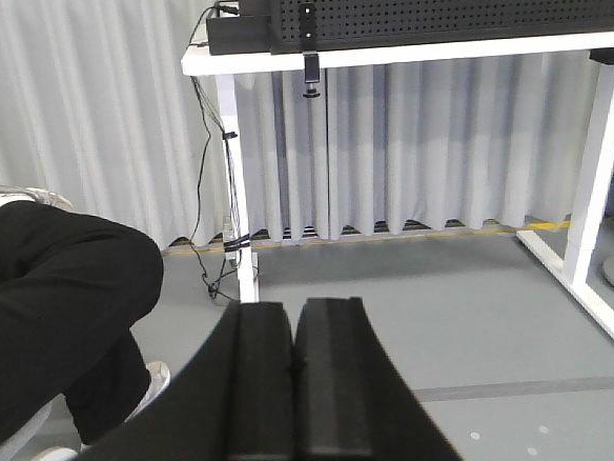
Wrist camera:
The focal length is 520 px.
in the picture how much farther away the spot at [146, 396] is than the spot at [294, 56] With the spot at [294, 56] set to zero depth, the spot at [146, 396] sits at 0.5 feet.
Compute the depth of the spot at [525, 403] in camera coordinates. The depth at the spot at [525, 403] is 4.3 feet.
which of the spot at [295, 369] and the spot at [160, 206] does the camera see from farther away In terms of distance to the camera, between the spot at [295, 369] and the spot at [160, 206] the larger belongs to the spot at [160, 206].
Say the depth of the spot at [61, 34]. The distance between the lens and the spot at [61, 34] is 5.2 feet.
